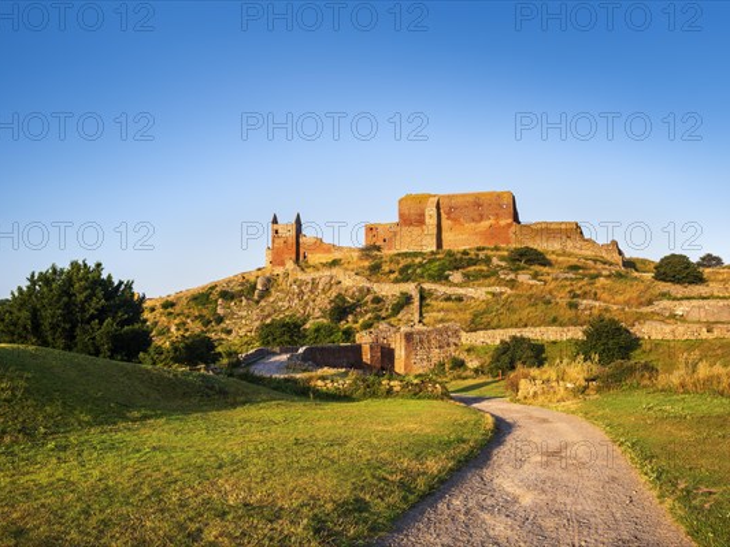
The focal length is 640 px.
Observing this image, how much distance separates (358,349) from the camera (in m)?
32.9

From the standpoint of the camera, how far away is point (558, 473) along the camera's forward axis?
29.8 feet

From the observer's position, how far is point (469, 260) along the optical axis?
6016 cm

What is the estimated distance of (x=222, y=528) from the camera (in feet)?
18.5

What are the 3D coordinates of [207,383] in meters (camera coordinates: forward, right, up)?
(16.82, -4.15, -2.91)

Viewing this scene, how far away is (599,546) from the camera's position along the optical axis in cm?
598

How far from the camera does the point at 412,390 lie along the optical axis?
2031 cm

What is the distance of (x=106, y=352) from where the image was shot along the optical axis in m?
23.1

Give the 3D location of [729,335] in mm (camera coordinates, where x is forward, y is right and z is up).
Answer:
(26272, 15199, -2602)

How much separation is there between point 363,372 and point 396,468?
1934 cm

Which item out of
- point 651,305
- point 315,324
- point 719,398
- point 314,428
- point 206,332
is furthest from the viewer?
point 206,332

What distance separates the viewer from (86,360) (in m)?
14.9

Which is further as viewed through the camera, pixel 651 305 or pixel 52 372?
pixel 651 305

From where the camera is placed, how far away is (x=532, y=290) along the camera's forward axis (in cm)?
4575

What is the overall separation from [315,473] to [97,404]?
20.9ft

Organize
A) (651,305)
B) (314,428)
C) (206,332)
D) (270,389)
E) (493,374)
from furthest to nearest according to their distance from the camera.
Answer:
(206,332), (651,305), (493,374), (270,389), (314,428)

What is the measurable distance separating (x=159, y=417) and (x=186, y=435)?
2.16 metres

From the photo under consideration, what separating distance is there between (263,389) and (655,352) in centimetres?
1739

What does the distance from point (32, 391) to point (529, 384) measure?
585 inches

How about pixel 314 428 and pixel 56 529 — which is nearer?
pixel 56 529

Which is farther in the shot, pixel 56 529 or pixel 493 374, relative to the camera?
pixel 493 374

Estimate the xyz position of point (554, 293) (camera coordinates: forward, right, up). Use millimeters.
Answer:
(43638, 13040, -1373)

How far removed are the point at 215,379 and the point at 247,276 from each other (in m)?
54.1
